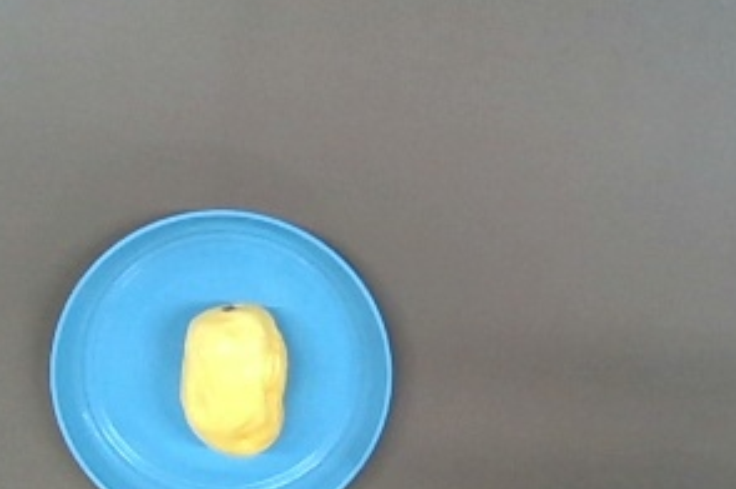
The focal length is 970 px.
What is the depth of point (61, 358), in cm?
56.2
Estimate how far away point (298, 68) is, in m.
0.556
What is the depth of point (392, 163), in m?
0.569
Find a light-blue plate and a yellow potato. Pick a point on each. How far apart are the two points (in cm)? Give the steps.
Light-blue plate: at (183, 265), depth ≈ 56.9 cm
Yellow potato: at (233, 372), depth ≈ 53.5 cm
Gap across the image ≈ 6.8 cm
Depth gap = 56.9 − 53.5 = 3.4 cm
Distance = √(gap across the image² + depth gap²) = √(6.8² + 3.4²) = 7.6 cm
